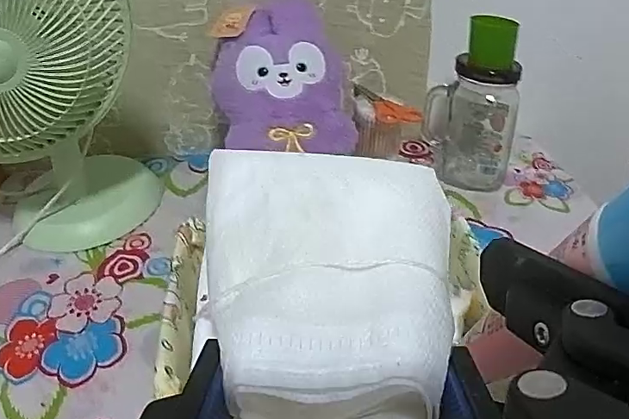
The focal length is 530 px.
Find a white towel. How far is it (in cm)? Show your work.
Position in the image: (328, 253)
Edge pixels: (208, 306), (451, 306)
Apparent span = 451 - 208 = 243 px
Physical span ~ 5.4 cm
Distance from the camera = focal length * physical span / apparent span = 530 * 5.4 / 243 = 11.8 cm
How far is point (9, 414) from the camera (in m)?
0.321
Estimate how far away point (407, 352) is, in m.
0.104
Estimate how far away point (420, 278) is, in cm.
11.9
